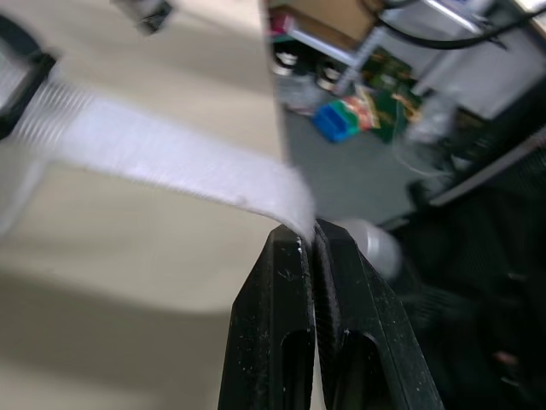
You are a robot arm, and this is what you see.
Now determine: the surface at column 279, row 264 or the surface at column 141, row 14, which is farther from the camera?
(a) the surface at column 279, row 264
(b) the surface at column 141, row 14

b

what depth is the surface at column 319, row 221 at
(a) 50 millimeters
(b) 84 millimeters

b

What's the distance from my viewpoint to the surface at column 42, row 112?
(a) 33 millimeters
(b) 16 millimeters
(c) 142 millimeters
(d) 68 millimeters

d

